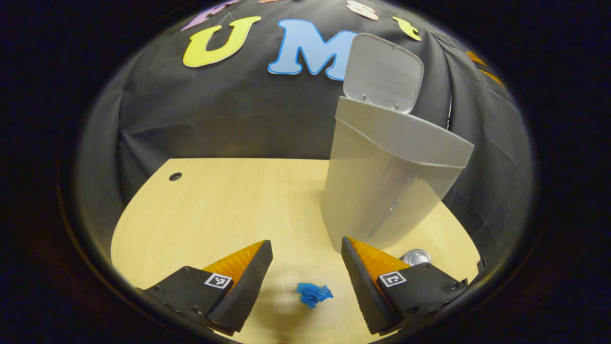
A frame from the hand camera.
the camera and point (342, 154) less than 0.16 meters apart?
No.
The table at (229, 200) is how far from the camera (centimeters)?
36.9 centimeters from the camera.
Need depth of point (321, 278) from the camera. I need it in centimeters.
It's 22.2 centimeters away.
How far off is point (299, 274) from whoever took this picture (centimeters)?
Roughly 22.6 centimeters from the viewpoint.
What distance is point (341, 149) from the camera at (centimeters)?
I'd estimate 25.5 centimeters.
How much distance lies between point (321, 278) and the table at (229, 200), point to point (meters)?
Around 0.308 meters.
